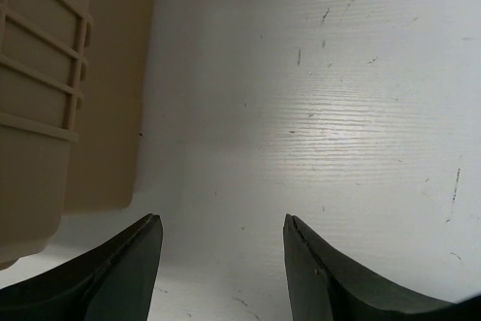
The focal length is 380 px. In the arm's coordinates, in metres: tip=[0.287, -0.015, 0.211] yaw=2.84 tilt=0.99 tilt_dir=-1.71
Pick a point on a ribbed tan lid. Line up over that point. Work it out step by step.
Ribbed tan lid: pixel (5, 89)
Going straight down, the gripper lands at: (284, 217)
Error right in the image ≈ -0.069 m
Error up in the image ≈ 0.048 m
Image right, in the arm's axes = (cos(yaw), sin(yaw)) = (cos(2.84), sin(2.84)) = (-0.955, 0.297)
Image up, in the arm's axes = (-sin(yaw), cos(yaw)) = (-0.297, -0.955)
Move = error right · image right + error up · image up = -0.069 · (-0.955, 0.297) + 0.048 · (-0.297, -0.955) = (0.052, -0.066) m
New position = tip + move = (0.287, -0.015) + (0.052, -0.066) = (0.339, -0.081) m
Length of the move = √(0.052² + (-0.066)²) = 0.084 m
Lined up to begin with (within 0.02 m)? 0.084 ≥ 0.02, so no
